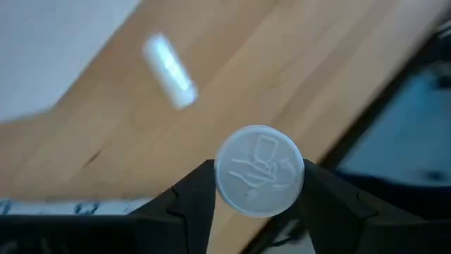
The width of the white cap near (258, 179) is 3.9 cm.
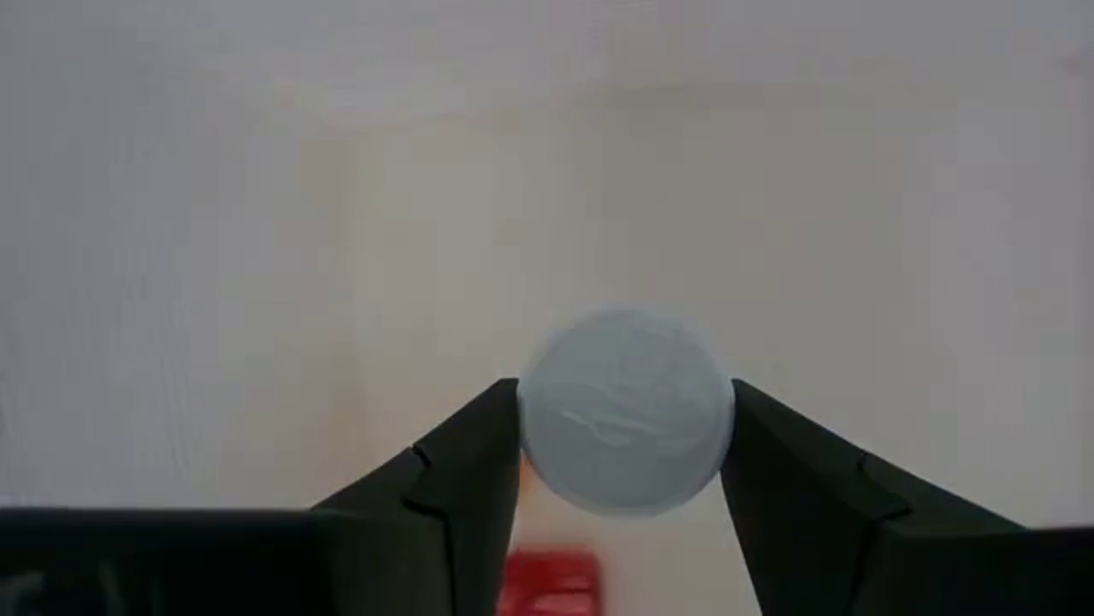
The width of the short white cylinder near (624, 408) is 3.6 cm.
